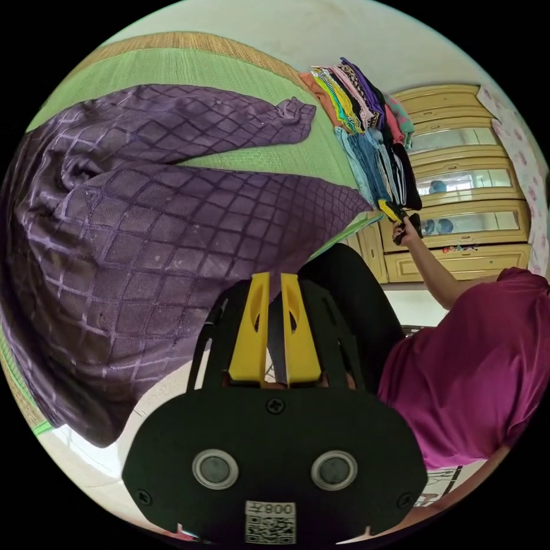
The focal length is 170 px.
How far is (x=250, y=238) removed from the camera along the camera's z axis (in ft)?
0.93

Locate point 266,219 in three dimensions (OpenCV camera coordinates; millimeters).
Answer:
(-17, -109, 314)

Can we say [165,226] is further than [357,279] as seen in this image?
No

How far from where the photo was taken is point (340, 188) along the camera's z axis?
57.0 centimetres

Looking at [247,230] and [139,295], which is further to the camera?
[247,230]

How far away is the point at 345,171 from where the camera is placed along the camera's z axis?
0.70m

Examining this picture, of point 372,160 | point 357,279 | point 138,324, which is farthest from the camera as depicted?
point 372,160

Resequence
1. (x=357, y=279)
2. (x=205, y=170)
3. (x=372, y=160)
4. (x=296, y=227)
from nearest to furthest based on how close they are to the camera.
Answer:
1. (x=205, y=170)
2. (x=296, y=227)
3. (x=357, y=279)
4. (x=372, y=160)

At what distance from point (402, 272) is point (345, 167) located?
6.196 ft

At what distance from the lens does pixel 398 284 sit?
6.555 ft

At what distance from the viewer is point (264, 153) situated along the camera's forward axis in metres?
0.35

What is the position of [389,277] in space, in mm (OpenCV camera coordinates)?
(1625, 18, 2025)

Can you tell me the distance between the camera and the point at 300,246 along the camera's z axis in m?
0.37

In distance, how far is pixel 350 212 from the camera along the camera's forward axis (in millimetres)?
593

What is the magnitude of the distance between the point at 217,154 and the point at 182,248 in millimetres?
212

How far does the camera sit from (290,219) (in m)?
0.36

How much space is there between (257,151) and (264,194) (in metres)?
0.13

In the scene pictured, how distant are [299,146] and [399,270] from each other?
220.4 centimetres

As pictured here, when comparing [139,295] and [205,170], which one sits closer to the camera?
[139,295]

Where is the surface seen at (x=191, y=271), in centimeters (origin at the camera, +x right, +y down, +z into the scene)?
(-11.5, -0.6, 21.2)

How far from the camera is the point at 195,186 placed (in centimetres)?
22.5

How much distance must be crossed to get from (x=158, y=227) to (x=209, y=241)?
0.08m

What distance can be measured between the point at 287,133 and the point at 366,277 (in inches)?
21.00
